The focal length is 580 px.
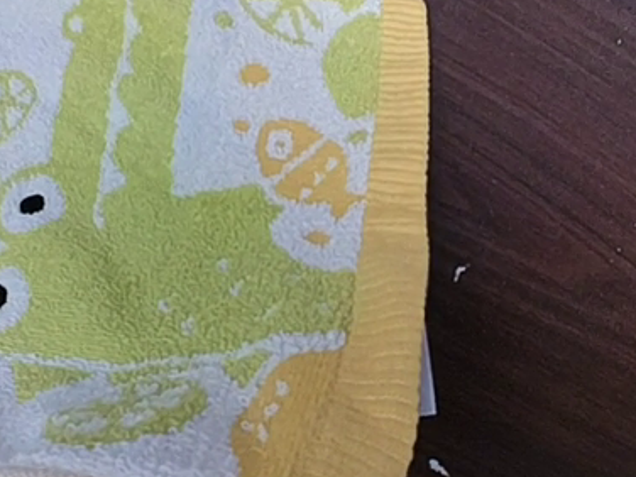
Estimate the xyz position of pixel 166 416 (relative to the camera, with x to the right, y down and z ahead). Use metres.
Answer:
(-0.036, 0.043, 0.130)

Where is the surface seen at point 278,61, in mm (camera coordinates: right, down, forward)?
(-15, -67, 210)

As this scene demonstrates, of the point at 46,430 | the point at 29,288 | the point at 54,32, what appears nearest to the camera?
the point at 46,430

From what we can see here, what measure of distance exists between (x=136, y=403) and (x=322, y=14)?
0.539 ft

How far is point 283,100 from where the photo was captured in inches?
8.01

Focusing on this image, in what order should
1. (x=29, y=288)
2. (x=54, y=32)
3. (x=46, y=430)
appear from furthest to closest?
1. (x=54, y=32)
2. (x=29, y=288)
3. (x=46, y=430)

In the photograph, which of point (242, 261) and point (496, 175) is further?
point (496, 175)

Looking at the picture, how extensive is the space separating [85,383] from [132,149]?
8.3cm

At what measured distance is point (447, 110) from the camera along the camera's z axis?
8.67 inches

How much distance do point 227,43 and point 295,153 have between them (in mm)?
54

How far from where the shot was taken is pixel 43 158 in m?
0.181

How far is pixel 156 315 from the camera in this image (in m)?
0.162

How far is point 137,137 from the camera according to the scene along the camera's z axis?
0.190 m

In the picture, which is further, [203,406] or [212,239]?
[212,239]

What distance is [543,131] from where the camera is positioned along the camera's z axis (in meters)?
0.226

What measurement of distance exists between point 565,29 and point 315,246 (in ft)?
0.568

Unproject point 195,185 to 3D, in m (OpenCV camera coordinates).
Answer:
(-0.040, -0.018, 0.187)

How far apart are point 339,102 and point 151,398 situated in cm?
12.3

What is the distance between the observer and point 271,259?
176mm

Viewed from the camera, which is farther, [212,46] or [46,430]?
[212,46]

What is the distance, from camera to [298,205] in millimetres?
187

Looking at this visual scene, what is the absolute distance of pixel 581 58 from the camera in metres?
0.243

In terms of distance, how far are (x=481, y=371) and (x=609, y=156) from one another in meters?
0.115
